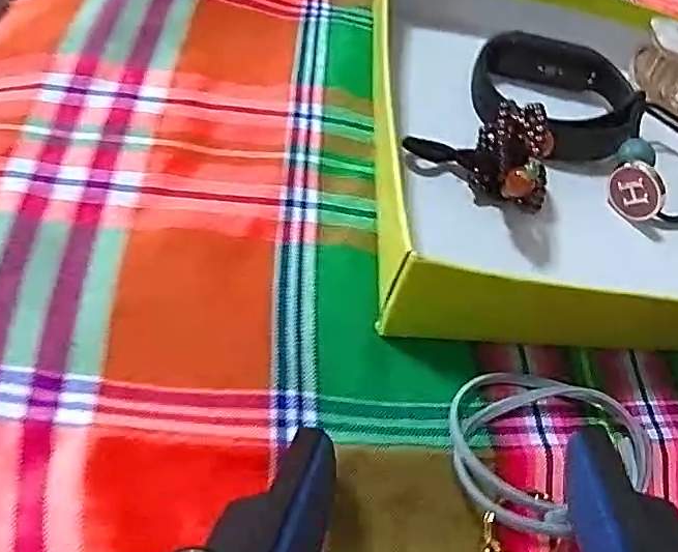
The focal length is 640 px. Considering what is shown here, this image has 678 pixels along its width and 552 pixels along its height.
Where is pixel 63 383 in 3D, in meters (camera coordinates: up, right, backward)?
(-0.025, -0.065, -0.138)

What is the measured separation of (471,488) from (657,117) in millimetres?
166

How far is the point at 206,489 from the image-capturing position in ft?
0.434

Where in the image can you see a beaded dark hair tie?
(509,163)

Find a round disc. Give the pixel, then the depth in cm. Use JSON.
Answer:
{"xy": [639, 194], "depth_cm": 19.1}

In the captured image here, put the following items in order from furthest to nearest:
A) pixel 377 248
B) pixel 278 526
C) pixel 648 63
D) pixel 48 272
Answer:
pixel 648 63
pixel 377 248
pixel 48 272
pixel 278 526

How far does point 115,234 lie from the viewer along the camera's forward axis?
0.164 meters

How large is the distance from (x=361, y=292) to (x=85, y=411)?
0.253ft

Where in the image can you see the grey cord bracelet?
[540, 447]

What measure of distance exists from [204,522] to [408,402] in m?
0.057

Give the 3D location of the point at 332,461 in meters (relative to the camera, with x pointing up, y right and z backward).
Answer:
(-0.036, -0.002, -0.121)

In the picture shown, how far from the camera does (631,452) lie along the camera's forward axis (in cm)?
15.0

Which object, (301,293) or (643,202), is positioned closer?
(301,293)

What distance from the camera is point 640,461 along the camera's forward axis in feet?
0.484

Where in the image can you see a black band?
(554, 75)

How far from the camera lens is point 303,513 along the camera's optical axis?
9.8 cm

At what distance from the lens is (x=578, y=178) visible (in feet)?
0.678

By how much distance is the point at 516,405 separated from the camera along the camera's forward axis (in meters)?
0.154

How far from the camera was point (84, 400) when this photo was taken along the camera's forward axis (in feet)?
0.451

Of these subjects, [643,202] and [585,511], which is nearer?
[585,511]

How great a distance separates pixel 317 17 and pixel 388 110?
0.090 metres

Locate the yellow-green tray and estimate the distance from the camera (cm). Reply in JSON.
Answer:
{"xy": [665, 318], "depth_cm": 15.3}
